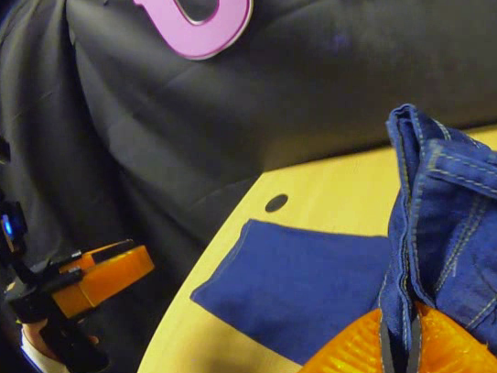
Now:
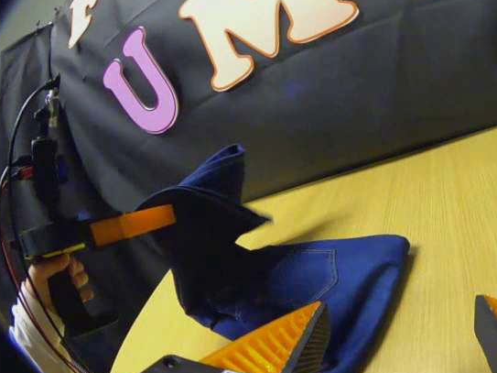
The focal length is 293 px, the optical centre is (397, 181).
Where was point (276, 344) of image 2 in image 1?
on the gripper
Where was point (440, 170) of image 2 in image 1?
out of view
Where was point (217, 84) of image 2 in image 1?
out of view
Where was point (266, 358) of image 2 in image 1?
on the gripper
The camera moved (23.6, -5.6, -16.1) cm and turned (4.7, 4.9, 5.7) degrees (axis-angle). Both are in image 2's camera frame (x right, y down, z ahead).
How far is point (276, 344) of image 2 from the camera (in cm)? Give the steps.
Match in image 1: it moves with the camera, so can't triangulate
Estimated depth ≈ 9.8 cm
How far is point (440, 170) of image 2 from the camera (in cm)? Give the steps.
Match in image 1: out of view, so can't triangulate
Estimated depth ≈ 54.8 cm
